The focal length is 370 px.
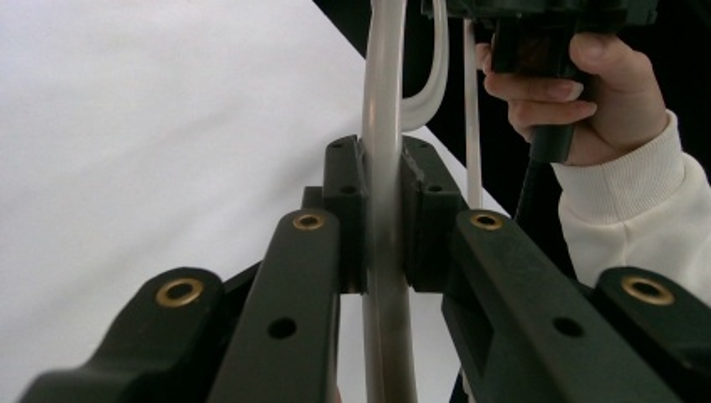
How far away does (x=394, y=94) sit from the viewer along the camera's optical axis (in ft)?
0.336

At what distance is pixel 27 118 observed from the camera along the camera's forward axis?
0.210 meters

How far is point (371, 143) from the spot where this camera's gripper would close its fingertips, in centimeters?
1.4

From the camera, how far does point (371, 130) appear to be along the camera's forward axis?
0.330 ft

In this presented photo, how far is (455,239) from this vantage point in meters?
0.077

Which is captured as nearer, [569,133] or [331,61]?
[569,133]

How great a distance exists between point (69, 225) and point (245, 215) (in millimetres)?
101

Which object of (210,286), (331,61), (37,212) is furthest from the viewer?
(331,61)

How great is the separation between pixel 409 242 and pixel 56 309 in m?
0.183

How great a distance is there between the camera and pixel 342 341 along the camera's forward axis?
0.841 ft

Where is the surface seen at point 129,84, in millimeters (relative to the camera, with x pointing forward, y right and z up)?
(263, -164, 85)

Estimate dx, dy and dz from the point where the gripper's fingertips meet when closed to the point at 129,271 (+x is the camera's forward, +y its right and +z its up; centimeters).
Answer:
(9.2, -13.0, -4.3)

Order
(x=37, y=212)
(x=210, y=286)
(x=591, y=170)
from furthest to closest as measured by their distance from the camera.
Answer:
(x=591, y=170) > (x=37, y=212) > (x=210, y=286)

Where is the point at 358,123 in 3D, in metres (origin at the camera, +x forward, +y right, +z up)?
(0.412, 0.003, 0.088)

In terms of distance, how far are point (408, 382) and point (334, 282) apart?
0.042 metres

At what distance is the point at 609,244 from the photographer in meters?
0.295

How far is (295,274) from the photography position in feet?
0.204

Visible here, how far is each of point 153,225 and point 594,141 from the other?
31.1 cm

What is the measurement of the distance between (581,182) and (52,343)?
0.352 metres

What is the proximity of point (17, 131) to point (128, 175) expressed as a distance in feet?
0.190

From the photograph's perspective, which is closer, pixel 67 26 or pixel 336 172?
pixel 336 172

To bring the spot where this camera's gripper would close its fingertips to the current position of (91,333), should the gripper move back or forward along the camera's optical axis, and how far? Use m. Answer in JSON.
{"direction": "forward", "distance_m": 0.068}

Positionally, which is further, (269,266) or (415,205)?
(415,205)

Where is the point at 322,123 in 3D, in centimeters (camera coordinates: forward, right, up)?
(37.4, -3.4, 8.0)

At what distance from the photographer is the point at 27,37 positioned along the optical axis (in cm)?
23.6

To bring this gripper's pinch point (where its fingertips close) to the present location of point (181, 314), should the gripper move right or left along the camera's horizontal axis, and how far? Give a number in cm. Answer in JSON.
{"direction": "left", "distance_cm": 3.2}

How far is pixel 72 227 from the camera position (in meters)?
0.195
